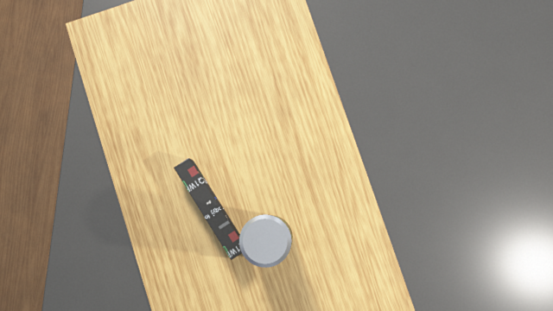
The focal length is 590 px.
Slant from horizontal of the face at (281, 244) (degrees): 0°
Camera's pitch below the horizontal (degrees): 84°
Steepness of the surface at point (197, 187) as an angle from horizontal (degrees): 0°
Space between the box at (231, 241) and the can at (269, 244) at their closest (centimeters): 0.4 cm
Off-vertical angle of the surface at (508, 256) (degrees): 90°
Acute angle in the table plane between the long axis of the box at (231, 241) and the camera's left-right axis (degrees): 57°
